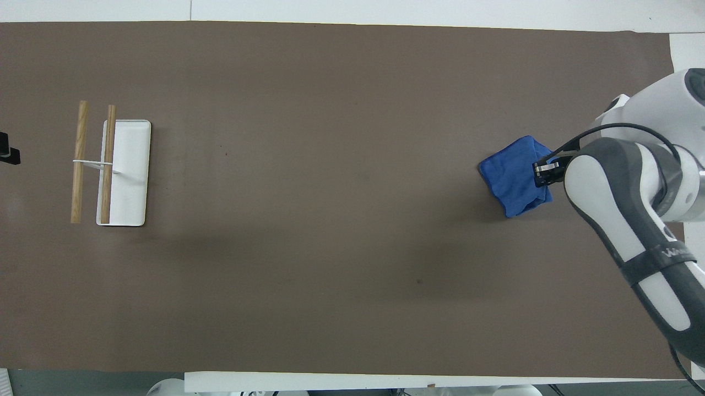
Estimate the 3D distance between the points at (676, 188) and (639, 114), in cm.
11.7
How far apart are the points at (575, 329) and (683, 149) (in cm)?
56.2
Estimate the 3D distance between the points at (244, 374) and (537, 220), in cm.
73.0
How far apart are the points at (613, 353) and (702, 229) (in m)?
0.35
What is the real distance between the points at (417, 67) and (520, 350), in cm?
67.3
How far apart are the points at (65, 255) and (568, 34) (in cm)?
125.7
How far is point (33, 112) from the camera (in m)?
0.88
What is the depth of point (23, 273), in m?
0.83
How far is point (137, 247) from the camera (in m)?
0.84
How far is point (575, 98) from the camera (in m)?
0.88
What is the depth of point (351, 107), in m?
0.88
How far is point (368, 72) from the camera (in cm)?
87.8
